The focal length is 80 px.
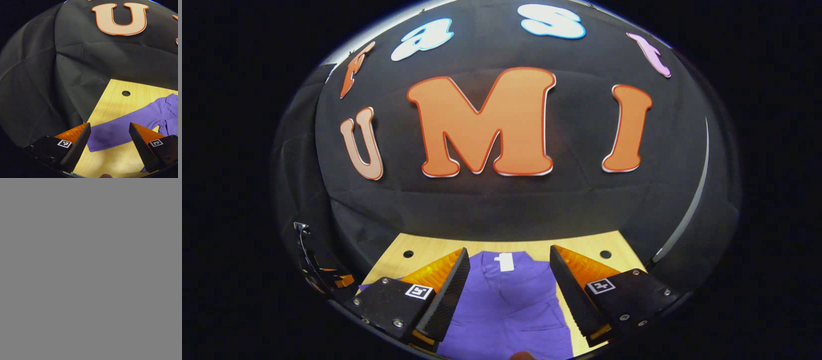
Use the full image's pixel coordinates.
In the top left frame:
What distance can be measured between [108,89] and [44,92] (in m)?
0.490

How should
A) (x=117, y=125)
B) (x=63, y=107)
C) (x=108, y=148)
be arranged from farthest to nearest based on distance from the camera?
(x=63, y=107) > (x=117, y=125) > (x=108, y=148)

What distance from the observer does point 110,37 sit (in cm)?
36.0

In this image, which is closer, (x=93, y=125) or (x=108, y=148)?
(x=108, y=148)

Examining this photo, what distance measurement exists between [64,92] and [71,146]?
0.681 m

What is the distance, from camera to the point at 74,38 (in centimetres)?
46.3

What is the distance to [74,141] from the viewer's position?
3.12 inches

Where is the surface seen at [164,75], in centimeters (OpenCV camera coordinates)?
(49.7, -11.6, 33.8)

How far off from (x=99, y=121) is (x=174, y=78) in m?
0.601

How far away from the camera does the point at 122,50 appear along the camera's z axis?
0.394 metres

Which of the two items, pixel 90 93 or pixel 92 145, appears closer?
pixel 92 145

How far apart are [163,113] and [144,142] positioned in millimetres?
343

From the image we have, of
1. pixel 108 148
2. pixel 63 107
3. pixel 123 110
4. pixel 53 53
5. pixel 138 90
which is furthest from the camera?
pixel 63 107

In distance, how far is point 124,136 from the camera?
0.225 meters

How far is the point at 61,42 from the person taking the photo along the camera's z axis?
52.0 centimetres

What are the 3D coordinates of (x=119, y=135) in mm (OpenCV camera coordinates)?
(105, 201, 236)

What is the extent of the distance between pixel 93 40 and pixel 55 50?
0.355m

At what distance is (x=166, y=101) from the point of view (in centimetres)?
28.0

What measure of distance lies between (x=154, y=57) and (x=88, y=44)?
436mm

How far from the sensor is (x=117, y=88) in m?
0.475

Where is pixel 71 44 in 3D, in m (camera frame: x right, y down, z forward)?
(-0.157, -0.377, 0.513)

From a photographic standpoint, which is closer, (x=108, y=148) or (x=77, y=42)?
(x=108, y=148)

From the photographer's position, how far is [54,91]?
0.662 m
